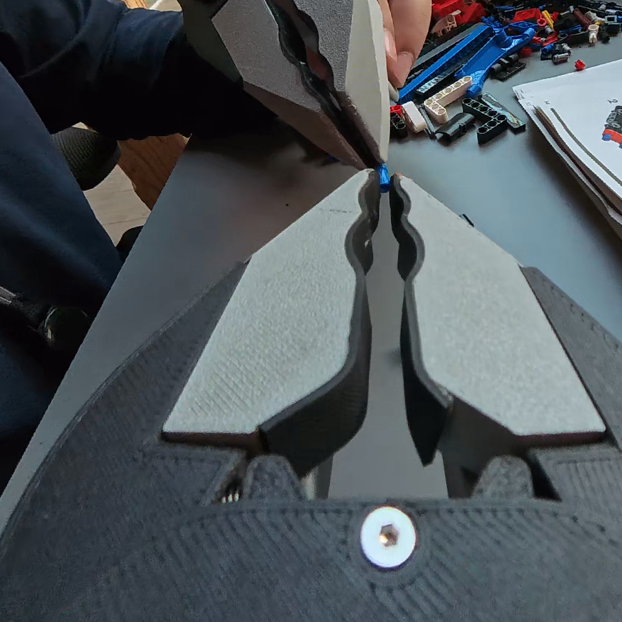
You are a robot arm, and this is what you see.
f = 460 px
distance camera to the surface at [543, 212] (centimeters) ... 22.0
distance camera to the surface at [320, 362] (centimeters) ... 7.8
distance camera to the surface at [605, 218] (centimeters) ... 20.4
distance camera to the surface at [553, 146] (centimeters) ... 22.2
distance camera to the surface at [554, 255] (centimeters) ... 20.5
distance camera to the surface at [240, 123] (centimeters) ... 36.7
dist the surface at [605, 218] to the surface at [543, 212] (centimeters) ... 3.0
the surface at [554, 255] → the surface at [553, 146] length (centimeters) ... 6.7
